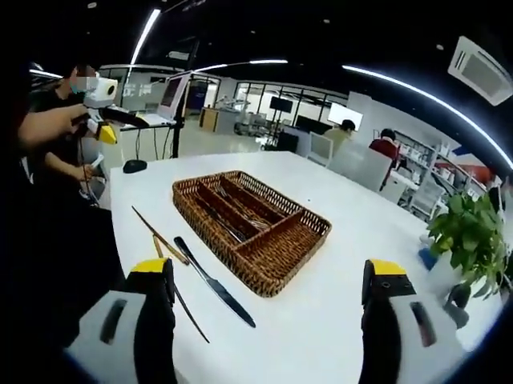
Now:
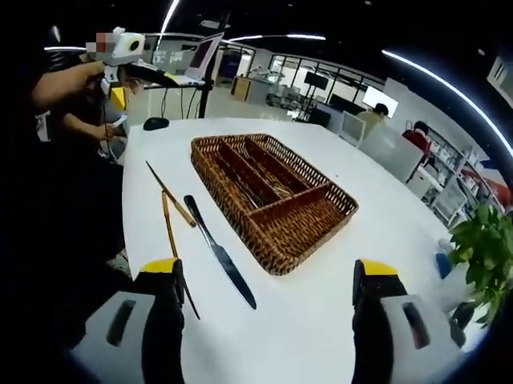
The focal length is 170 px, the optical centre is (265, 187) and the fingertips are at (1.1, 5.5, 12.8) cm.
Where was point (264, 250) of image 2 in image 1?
[253, 277]
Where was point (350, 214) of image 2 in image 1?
[325, 233]
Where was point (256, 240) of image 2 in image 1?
[245, 270]
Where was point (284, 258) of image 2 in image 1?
[271, 281]
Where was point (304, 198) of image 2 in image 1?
[281, 227]
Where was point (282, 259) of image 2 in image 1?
[269, 283]
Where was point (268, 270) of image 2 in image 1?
[260, 294]
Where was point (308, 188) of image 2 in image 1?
[283, 217]
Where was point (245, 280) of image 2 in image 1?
[241, 304]
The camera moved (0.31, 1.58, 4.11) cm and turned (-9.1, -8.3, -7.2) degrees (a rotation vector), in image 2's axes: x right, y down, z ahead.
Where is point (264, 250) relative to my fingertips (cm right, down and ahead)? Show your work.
In image 1: (253, 277)
Lens distortion: small
Corrected for the turn = (253, 277) rotated by (9.1, 8.3, 7.2) degrees = (269, 244)
Shift in y = 244 - 250 = -6 px, too small to triangulate
Depth ≈ 22.1 cm
Right of the camera ≈ -0.1 cm
Down from the camera ≈ 8.6 cm
From the fingertips = (right, down, depth) - fingertips = (-0.1, 8.6, 22.1) - (1.1, 5.5, 12.8) = (-1.2, 3.1, 9.3) cm
Between the fingers? no
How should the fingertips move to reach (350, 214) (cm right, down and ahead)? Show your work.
In image 1: (325, 233)
Lens distortion: small
Corrected for the turn = (325, 233) rotated by (9.1, 8.3, 7.2) degrees = (347, 216)
Shift in x = 347 - 350 = -3 px, too small to triangulate
Depth ≈ 30.9 cm
Right of the camera ≈ 17.1 cm
Down from the camera ≈ 5.3 cm
From the fingertips = (right, down, depth) - fingertips = (17.1, 5.3, 30.9) - (1.1, 5.5, 12.8) = (16.0, -0.2, 18.1) cm
Between the fingers? no
